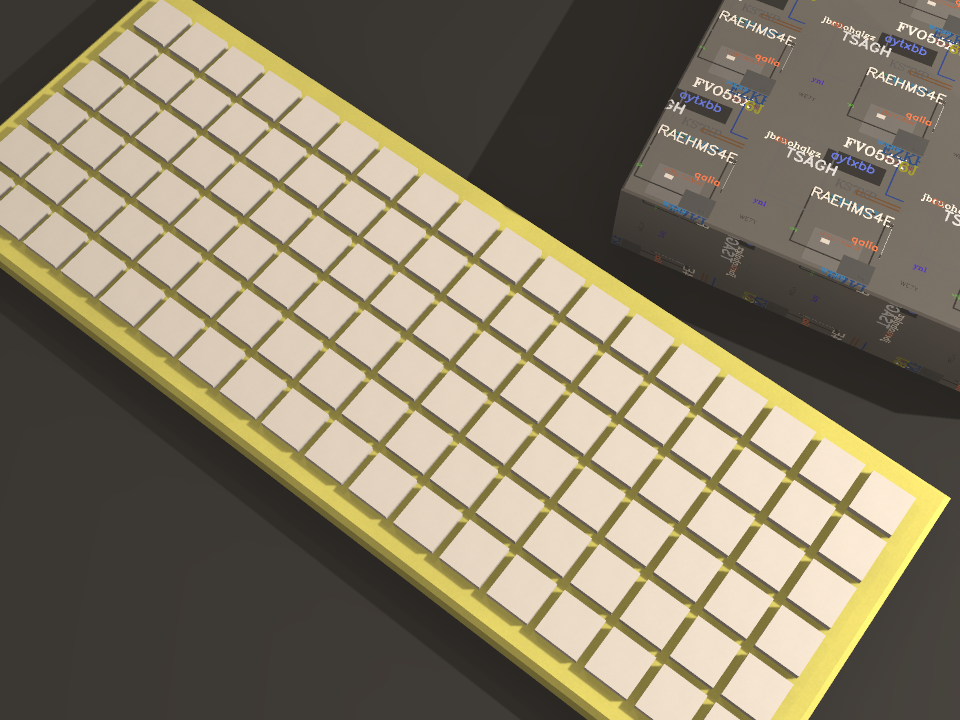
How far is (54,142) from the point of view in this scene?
479 millimetres

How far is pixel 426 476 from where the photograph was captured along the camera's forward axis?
424mm

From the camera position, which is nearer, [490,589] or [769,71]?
[490,589]

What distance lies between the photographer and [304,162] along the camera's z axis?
1.551 feet

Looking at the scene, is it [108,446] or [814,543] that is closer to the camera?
[814,543]

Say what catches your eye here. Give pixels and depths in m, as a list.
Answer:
- keyboard (452,381): 0.435 m

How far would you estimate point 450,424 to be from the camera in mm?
428

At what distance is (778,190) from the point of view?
1.458 feet

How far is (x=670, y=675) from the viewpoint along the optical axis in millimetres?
393

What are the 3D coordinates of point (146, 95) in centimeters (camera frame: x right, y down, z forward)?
(-12.7, -10.1, 48.9)

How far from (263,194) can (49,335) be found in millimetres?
92

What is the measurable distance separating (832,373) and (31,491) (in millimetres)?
282

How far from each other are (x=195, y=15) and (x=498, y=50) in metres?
0.121

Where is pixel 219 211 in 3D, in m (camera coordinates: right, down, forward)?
(-0.094, -0.054, 0.463)

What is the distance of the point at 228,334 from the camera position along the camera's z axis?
446 mm

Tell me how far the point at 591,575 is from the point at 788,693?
2.75 inches

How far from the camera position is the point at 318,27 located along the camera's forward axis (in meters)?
0.521

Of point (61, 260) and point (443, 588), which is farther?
point (61, 260)
